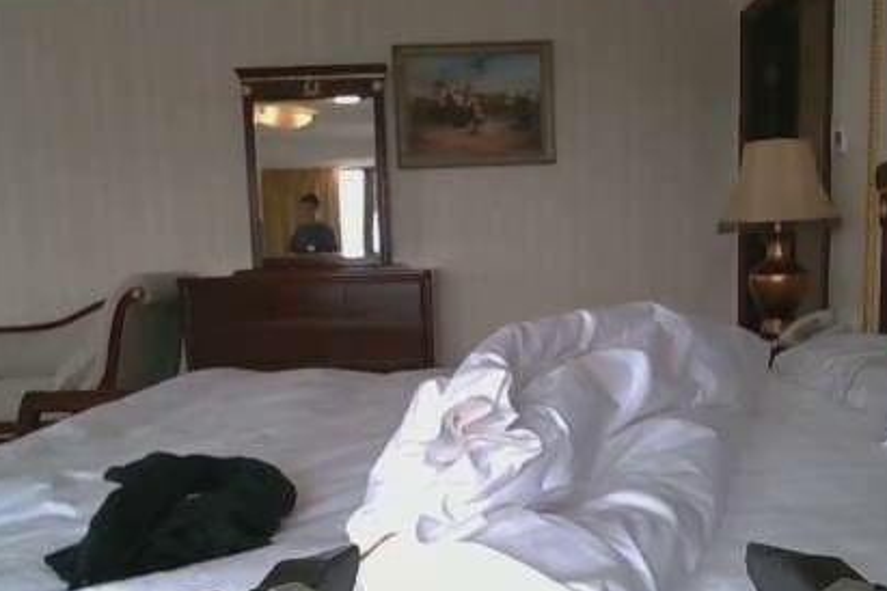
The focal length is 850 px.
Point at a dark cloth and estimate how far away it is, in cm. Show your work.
Location: (182, 512)
Edge pixels: (89, 526), (292, 483)
Apparent size = √((292 − 89)² + (526 − 483)²) = 208 px
True size ≈ 26.0 cm
Distance = focal length × true size / apparent size = 850 × 26.0 / 208 = 106.2 cm
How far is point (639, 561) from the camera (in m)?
0.824
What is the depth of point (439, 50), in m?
4.222
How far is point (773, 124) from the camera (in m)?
4.056
